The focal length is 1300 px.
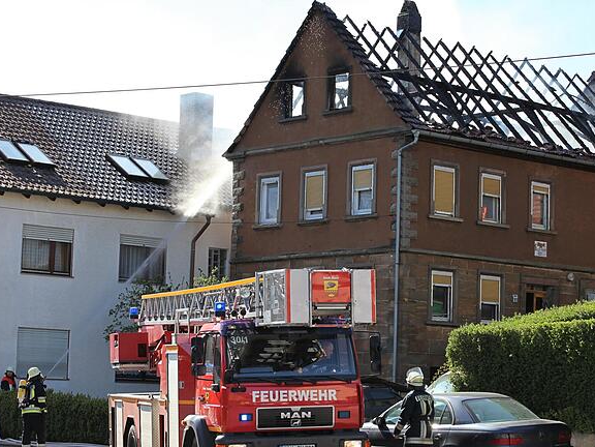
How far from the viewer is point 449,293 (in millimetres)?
30595

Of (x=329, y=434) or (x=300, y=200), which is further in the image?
(x=300, y=200)

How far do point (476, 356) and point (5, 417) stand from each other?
11790 mm

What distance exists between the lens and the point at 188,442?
16256mm

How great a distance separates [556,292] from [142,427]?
16.4 meters

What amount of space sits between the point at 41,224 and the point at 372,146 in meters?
8.85

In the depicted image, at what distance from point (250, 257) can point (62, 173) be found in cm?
551

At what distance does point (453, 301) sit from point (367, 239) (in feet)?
8.23

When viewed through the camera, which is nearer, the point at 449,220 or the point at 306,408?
the point at 306,408

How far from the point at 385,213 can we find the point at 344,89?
360 centimetres

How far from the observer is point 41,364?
108 feet

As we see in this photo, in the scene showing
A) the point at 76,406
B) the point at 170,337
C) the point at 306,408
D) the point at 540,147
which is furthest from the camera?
the point at 540,147

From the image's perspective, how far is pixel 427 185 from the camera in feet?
99.7

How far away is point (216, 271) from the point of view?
3426 centimetres

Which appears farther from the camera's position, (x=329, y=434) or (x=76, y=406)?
(x=76, y=406)

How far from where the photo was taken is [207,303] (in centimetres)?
1754

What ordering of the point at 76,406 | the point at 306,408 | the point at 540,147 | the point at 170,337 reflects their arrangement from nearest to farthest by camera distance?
1. the point at 306,408
2. the point at 170,337
3. the point at 76,406
4. the point at 540,147

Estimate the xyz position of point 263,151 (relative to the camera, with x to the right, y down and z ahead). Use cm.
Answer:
(-87, -186, 3366)

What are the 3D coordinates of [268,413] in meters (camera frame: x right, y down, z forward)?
(-0.34, 2.22, 15.17)

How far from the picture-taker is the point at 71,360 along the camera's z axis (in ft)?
110

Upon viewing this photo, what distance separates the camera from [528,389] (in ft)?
70.5

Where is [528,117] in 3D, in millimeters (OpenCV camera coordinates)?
(5963, -2735, 33445)

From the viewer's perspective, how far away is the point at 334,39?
3222 centimetres
